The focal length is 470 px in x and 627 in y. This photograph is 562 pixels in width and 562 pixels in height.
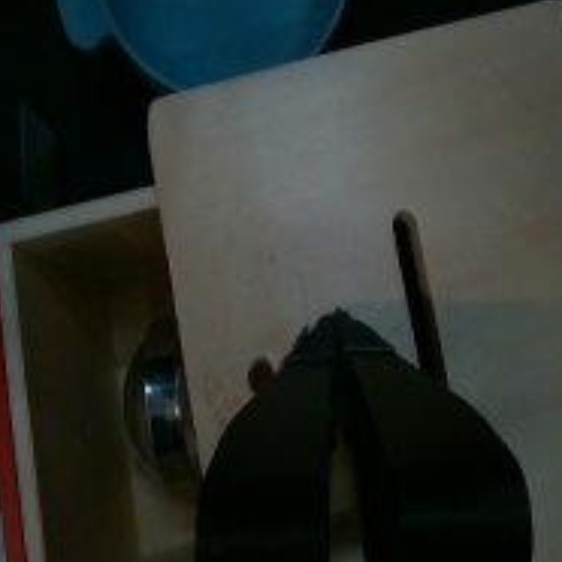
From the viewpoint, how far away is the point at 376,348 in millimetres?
117

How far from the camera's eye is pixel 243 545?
0.231 ft

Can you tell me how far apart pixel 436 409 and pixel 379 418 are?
0.036 ft

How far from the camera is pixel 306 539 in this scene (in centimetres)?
7.0

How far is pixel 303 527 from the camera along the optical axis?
70mm

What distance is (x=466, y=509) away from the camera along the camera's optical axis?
69 mm

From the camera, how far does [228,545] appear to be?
0.070 meters

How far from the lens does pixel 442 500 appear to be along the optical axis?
0.070 m

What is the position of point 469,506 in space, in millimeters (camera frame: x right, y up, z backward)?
(29, -25, -69)

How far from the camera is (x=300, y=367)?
11.1 centimetres

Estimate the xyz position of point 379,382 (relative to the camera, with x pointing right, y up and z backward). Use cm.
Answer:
(2.1, -1.6, -10.1)

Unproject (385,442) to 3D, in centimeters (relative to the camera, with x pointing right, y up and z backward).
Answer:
(1.8, -2.1, -8.1)

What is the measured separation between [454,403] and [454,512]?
23 millimetres

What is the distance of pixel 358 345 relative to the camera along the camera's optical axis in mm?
118

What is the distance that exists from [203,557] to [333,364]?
53 millimetres
